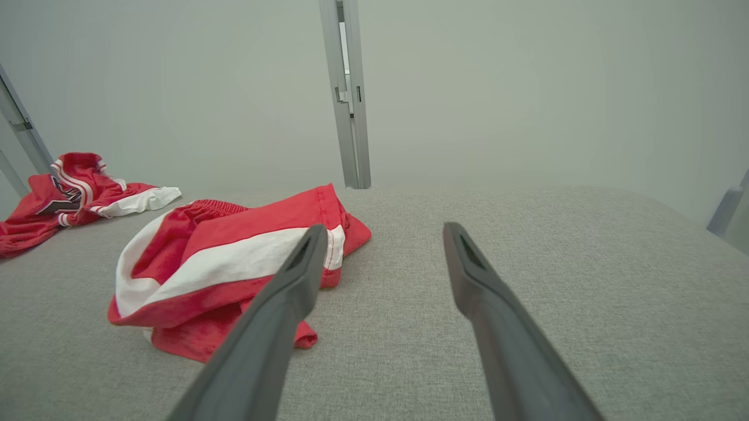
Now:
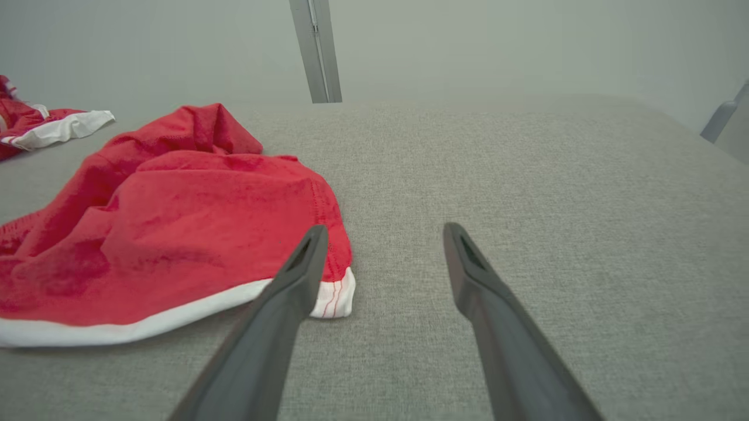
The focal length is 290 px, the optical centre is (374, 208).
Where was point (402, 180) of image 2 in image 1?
[432, 263]
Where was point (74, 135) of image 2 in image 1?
[148, 208]
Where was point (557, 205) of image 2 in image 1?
[570, 291]
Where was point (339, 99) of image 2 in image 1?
[369, 184]
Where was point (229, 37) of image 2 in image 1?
[280, 129]
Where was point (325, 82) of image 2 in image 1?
[357, 167]
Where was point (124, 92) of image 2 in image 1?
[184, 168]
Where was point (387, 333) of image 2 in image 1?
[424, 402]
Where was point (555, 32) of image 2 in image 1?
[560, 131]
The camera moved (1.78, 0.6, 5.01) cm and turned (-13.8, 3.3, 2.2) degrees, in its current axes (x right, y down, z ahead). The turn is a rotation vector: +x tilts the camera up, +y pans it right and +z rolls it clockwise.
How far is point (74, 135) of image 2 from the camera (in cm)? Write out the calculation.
In image 1: (148, 208)
Lens distortion: too large to triangulate
Estimated depth ≈ 38.4 cm
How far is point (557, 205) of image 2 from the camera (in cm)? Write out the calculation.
In image 1: (570, 291)
Lens distortion: small
Corrected for the turn = (570, 291) rotated by (13.8, -3.3, -2.2) degrees = (542, 211)
Disparity in x = 542 - 557 = -15 px
Pixels from centre = 542 - 374 = 168 px
Depth = (focal length × move right - pixels from centre × move ahead) / disparity = (290 × 1.78 - 168 × 5.01) / (-15) = (516.2 - 841.68) / (-15) = -325.48 / (-15) = 21.7 cm
